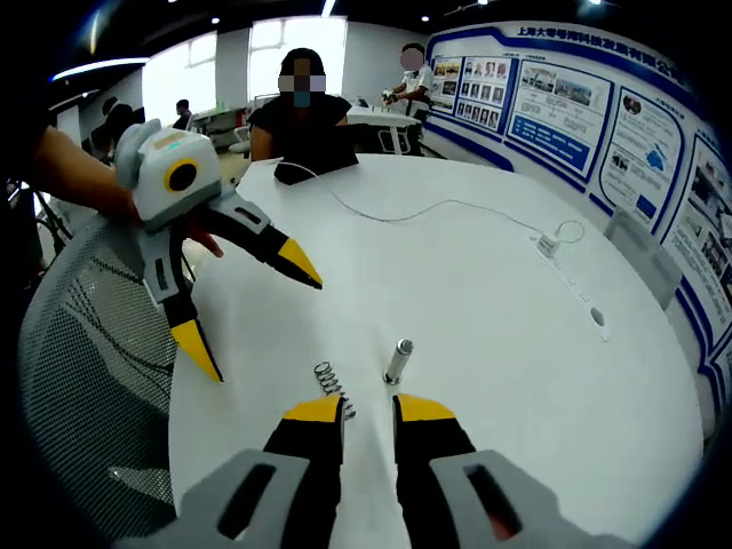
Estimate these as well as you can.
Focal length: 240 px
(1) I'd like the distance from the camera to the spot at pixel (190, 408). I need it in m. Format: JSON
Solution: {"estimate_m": 0.150}
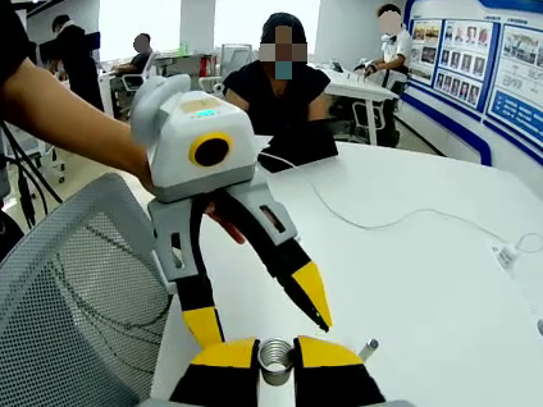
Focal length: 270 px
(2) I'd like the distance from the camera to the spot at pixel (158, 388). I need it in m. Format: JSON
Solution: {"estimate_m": 0.213}
